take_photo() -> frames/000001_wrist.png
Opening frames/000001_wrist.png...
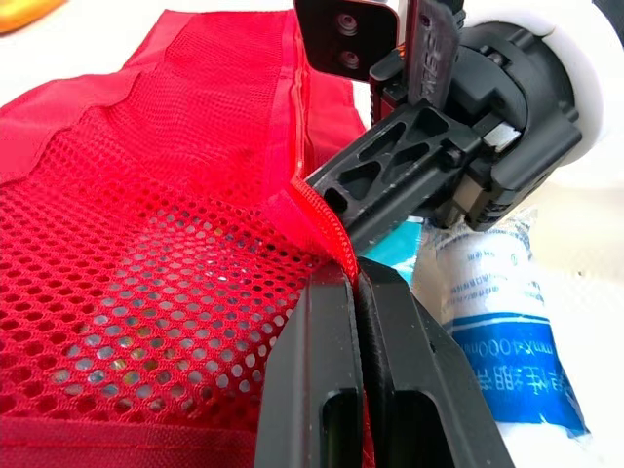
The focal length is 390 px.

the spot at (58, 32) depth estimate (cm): 35.4
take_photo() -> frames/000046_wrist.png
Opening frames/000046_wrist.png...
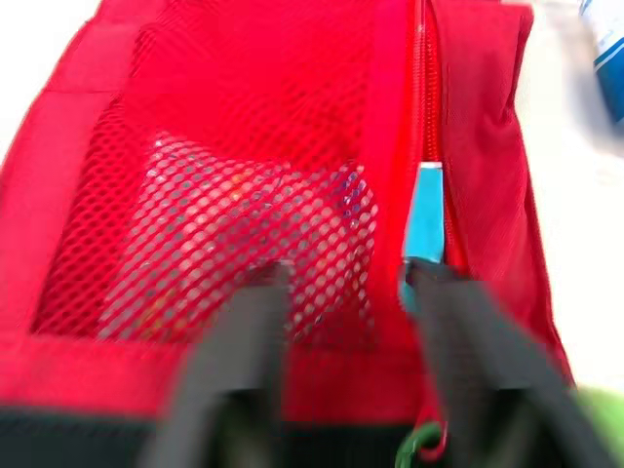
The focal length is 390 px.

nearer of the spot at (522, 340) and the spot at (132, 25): spot at (522, 340)
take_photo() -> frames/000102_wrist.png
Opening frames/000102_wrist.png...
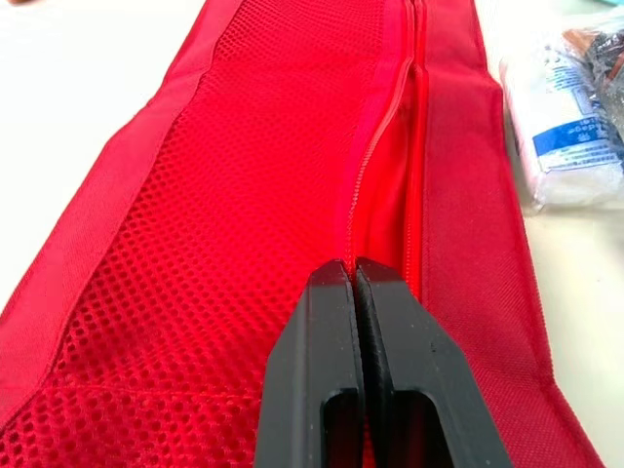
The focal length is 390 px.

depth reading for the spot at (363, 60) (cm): 17.9
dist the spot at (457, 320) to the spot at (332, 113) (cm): 9.5
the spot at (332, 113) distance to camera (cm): 16.0
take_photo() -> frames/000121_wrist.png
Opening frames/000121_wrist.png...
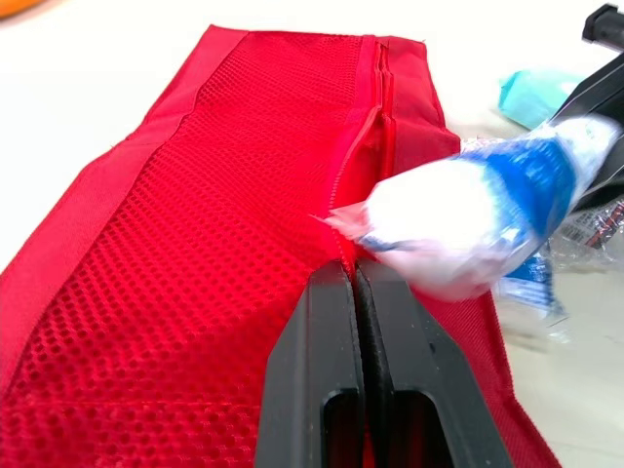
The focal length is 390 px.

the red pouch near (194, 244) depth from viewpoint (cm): 12.4
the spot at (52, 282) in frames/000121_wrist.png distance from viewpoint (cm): 11.9
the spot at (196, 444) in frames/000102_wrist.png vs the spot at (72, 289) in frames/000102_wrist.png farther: spot at (72, 289) in frames/000102_wrist.png
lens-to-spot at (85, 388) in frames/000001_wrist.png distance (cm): 8.6
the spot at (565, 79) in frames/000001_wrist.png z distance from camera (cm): 10.8
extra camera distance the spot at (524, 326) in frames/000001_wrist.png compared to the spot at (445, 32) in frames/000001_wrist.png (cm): 3.2
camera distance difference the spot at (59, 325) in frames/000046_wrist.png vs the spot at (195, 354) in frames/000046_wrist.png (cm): 4.2
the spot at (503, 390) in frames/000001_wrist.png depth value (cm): 11.4
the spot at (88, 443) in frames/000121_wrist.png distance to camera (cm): 8.8
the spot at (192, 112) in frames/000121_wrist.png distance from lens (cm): 18.8
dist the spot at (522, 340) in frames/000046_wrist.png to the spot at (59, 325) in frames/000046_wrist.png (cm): 11.6
